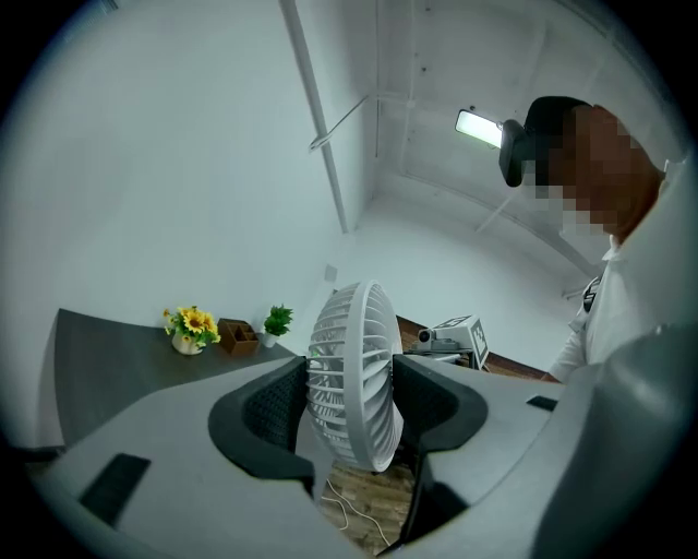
Query: Range to the point at (351, 352) (m)?
Result: It's roughly 0.07 m from the lens.
Query: So how far away from us is the point at (376, 175) in this picture (m)?
Result: It's 2.11 m away.
Query: camera distance: the point at (469, 361) less than the point at (376, 363)?
Result: No.
Query: Please give distance of the point at (376, 175) from the point at (469, 361). In m, please.
Result: I'd say 2.53 m.
Query: What's the distance from my viewpoint to the point at (333, 207) (m)?
Result: Its depth is about 1.50 m.
Query: how far away is the point at (307, 240) from the camera in this shot
In m, please.
Result: It's about 1.31 m away.
Query: Along the viewing direction, how far away is the point at (366, 149) (m)?
Result: The camera is 1.48 m from the point at (366, 149).
